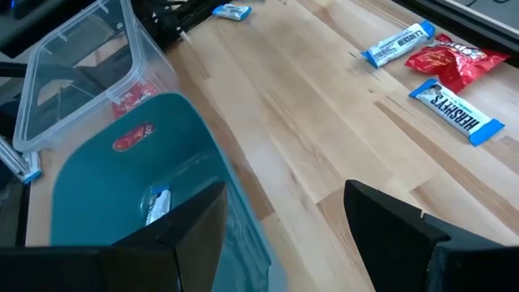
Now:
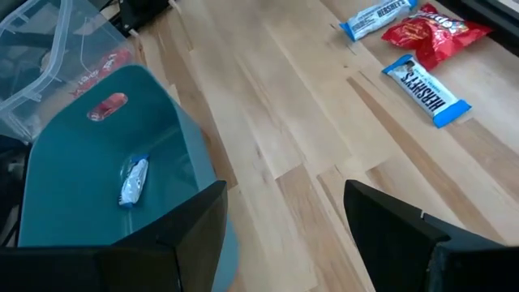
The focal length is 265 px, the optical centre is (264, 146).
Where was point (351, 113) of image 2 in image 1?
[385, 136]
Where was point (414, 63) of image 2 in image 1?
[441, 87]
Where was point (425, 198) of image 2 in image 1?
[476, 215]
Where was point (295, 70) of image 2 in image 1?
[321, 96]
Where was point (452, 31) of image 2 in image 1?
[473, 57]
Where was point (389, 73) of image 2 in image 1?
[417, 96]
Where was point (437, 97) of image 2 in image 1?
[470, 117]
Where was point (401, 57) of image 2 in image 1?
[425, 82]
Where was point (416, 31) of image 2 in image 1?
[439, 58]
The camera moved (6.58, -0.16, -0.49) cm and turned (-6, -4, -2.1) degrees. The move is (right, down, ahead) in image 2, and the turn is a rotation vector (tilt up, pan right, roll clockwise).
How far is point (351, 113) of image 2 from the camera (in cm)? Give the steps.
In image 1: (385, 136)
Lens distortion: small
Without the rotation = (385, 136) rotated by (6, 4, 2.1) degrees = (410, 112)
Parallax in x = 410 - 351 = 59 px
Pixels from centre = 410 - 264 = 146 px
Depth = (focal length × move right - pixels from centre × move ahead) / parallax = (265 × 6.58 - 146 × (-0.49)) / 59 = (1743.7 - (-71.54)) / 59 = 1815.24 / 59 = 30.8 cm
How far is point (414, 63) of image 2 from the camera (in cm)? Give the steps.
In image 1: (441, 87)
Lens distortion: small
Without the rotation = (441, 87) rotated by (6, 4, 2.1) degrees = (478, 61)
Parallax in x = 478 - 414 = 64 px
Pixels from centre = 478 - 264 = 214 px
Depth = (focal length × move right - pixels from centre × move ahead) / parallax = (265 × 6.58 - 214 × (-0.49)) / 64 = (1743.7 - (-104.86)) / 64 = 1848.56 / 64 = 28.9 cm
